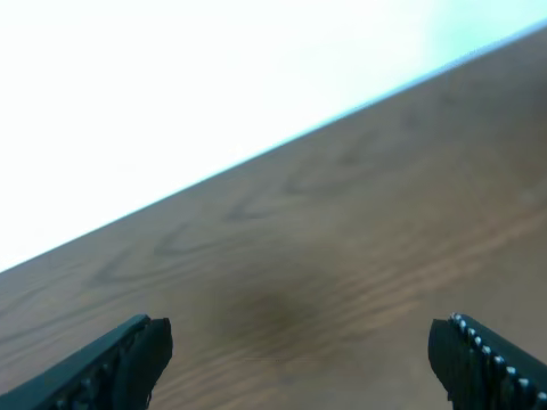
(1) what is distance of the surface at (139, 64) to the camera
In cm, please. Answer in JSON.
Solution: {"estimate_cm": 45.6}
(2) Find the distance between the surface at (504, 100) and the camera. In cm, please. Answer in JSON.
Solution: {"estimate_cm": 59.7}
(3) From where this photo was taken, how far away is the surface at (503, 169), in cm? Answer in JSON.
Solution: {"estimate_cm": 50.4}
(4) Camera-wise, the surface at (435, 109) or the surface at (152, 277), which is closer? Answer in JSON.
Solution: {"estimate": "surface at (152, 277)"}
(5) I need to know which is nearer the camera, the surface at (57, 334) or the surface at (304, 172). Answer in JSON.
Solution: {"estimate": "surface at (57, 334)"}
(6) What distance is there between the surface at (435, 109) and the surface at (504, 100), in cm? Answer in JSON.
Solution: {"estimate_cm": 11.6}
